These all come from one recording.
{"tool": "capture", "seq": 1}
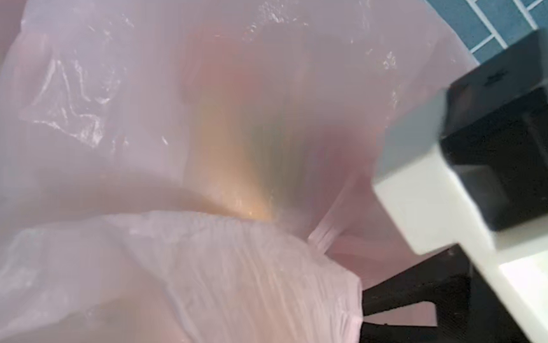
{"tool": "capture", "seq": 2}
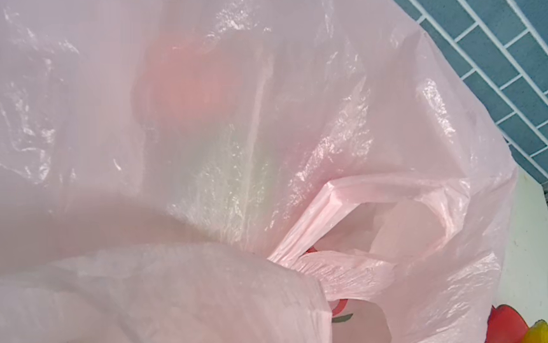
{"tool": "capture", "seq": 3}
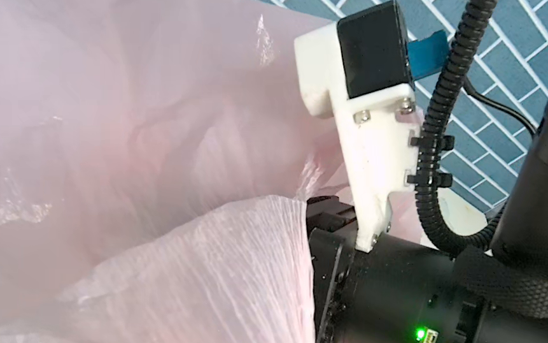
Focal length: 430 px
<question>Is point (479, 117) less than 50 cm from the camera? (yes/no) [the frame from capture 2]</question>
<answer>Yes.</answer>
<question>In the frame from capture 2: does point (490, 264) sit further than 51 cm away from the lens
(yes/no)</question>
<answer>No.</answer>
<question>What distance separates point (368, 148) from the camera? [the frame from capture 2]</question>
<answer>21.2 cm.</answer>
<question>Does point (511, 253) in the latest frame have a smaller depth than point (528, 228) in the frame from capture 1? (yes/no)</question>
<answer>No.</answer>
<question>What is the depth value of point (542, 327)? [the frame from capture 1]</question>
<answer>10.2 cm.</answer>
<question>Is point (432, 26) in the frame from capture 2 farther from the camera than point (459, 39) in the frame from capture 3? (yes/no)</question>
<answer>Yes.</answer>
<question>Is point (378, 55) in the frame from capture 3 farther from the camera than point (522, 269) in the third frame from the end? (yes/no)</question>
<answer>Yes.</answer>
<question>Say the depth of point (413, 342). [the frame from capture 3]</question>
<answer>15.9 cm.</answer>
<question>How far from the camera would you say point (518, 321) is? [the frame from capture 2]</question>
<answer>41.1 cm.</answer>
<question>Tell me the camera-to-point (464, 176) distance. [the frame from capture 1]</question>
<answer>9.9 cm.</answer>
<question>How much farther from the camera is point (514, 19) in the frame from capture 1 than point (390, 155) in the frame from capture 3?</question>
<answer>44.7 cm.</answer>
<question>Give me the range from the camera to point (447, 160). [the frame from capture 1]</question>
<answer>9.8 cm.</answer>
